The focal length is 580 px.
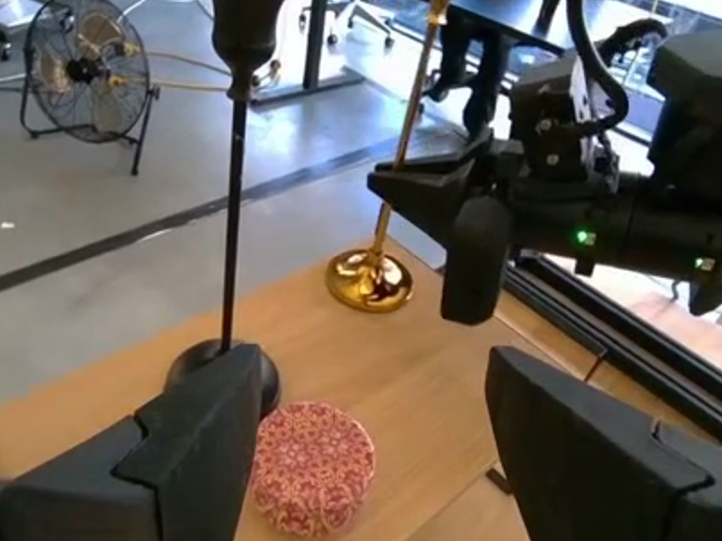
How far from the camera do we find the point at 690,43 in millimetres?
278

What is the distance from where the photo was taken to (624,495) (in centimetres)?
6.8

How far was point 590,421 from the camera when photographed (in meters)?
0.076

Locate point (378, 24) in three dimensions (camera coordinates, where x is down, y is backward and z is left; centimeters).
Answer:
(-154.0, -363.0, -10.5)

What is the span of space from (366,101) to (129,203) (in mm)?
1446

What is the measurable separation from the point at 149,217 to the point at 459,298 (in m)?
1.879

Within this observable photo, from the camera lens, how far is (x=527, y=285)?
69.9 cm

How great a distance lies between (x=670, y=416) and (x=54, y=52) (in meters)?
2.328

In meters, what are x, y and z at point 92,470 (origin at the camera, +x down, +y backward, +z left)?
(0.021, -0.058, 0.028)

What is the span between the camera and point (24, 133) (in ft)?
7.428

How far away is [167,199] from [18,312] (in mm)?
693

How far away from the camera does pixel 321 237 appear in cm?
208.4

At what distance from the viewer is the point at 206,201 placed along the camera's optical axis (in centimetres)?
212.5

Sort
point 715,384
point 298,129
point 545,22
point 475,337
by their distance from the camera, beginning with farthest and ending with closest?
point 298,129, point 545,22, point 715,384, point 475,337

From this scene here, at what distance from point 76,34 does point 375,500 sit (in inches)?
91.08

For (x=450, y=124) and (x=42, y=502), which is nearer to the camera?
(x=42, y=502)

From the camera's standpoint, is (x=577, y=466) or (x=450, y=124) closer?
(x=577, y=466)

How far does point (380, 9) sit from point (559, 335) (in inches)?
136.25

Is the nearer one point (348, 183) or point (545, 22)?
point (545, 22)

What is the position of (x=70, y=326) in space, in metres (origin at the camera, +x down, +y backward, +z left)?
(0.159, -1.570, 0.817)

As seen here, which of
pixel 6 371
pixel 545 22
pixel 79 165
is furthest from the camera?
pixel 79 165

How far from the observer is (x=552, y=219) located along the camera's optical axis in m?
0.325

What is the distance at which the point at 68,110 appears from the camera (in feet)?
7.131
